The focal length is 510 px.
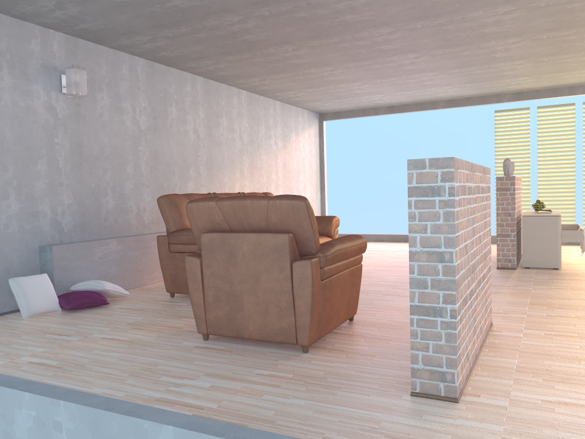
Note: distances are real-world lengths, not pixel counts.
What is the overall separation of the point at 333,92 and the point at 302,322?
5543 millimetres

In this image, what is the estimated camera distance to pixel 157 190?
5810mm

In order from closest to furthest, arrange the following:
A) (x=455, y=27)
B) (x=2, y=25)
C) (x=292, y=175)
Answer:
(x=2, y=25) → (x=455, y=27) → (x=292, y=175)

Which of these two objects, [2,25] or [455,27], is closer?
[2,25]

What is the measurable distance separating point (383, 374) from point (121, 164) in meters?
3.82

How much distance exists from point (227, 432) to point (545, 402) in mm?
1390

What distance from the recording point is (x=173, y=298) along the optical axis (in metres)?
4.67

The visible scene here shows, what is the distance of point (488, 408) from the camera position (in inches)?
83.5

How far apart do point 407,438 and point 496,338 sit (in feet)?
4.90

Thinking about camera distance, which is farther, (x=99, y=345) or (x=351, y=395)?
(x=99, y=345)

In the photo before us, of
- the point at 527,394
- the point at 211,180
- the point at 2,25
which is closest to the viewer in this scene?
the point at 527,394

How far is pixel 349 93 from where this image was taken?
25.9 feet

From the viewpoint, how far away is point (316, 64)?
6068 millimetres

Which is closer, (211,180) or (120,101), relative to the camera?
(120,101)

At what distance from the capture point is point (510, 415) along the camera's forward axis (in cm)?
205

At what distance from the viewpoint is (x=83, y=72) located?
184 inches

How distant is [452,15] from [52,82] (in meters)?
3.64

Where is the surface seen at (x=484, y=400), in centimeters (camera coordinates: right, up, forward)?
(83, -79, 220)

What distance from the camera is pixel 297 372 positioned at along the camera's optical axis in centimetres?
261

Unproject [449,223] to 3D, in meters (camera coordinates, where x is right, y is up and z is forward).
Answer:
(0.67, -0.02, 2.16)

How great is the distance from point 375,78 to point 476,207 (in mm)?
4535

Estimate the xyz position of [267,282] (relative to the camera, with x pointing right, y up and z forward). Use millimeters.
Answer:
(-144, -367, 2943)

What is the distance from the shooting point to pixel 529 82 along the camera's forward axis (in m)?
7.43
